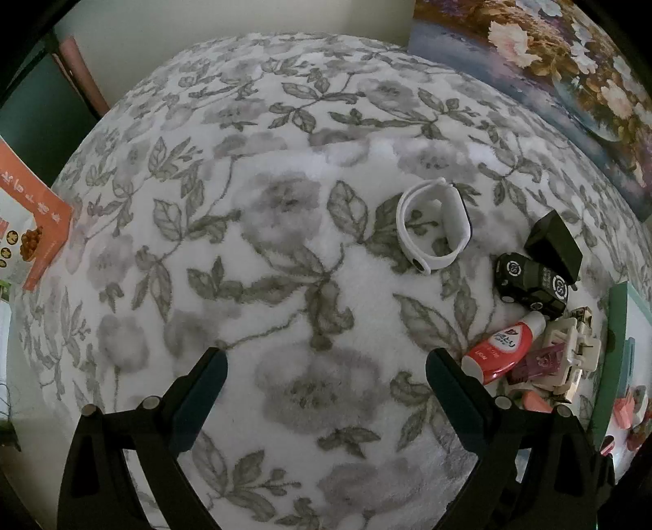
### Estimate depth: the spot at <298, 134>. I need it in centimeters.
18.8cm

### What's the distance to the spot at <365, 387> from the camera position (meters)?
0.133m

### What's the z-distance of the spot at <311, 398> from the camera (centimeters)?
13.2cm

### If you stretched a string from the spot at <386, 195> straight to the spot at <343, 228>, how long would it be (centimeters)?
4.1cm

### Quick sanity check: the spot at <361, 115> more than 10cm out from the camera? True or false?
true

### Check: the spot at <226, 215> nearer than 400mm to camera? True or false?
true

